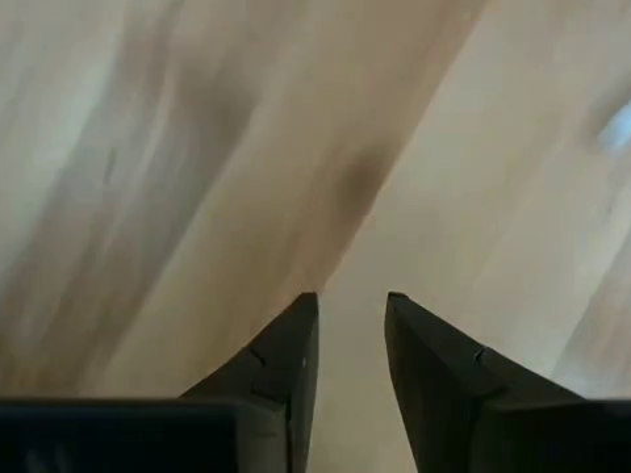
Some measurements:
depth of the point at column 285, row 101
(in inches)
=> Relative to the camera, the point at column 285, row 101 sits at a depth of 4.9 inches.
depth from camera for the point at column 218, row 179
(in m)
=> The z-distance from the camera to the point at column 218, row 179 is 0.122 metres.
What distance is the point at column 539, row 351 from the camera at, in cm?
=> From the viewpoint of this photo, the point at column 539, row 351 is 14.7 centimetres away.
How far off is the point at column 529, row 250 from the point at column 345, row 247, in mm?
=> From the point at column 345, row 247 to the point at column 529, row 250 it is 65 millimetres.
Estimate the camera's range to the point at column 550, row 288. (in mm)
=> From the lens, the point at column 550, row 288 is about 147 millimetres away.
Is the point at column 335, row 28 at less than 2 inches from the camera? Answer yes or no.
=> no
